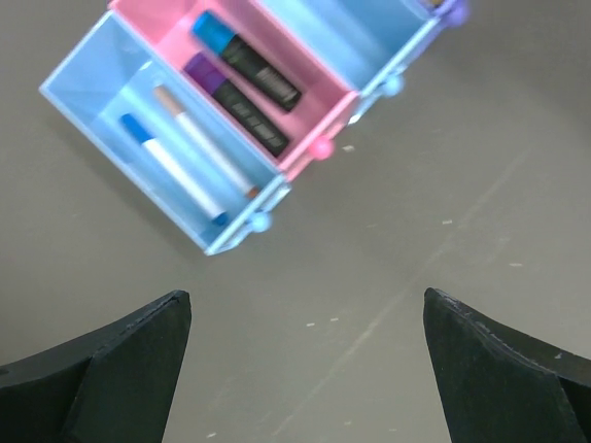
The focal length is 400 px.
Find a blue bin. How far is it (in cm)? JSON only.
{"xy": [107, 77], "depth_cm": 31.6}
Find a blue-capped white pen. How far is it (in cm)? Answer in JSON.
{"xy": [133, 126], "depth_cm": 33.7}
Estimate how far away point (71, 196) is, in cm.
34.8
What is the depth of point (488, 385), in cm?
9.5
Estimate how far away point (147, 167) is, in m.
0.337
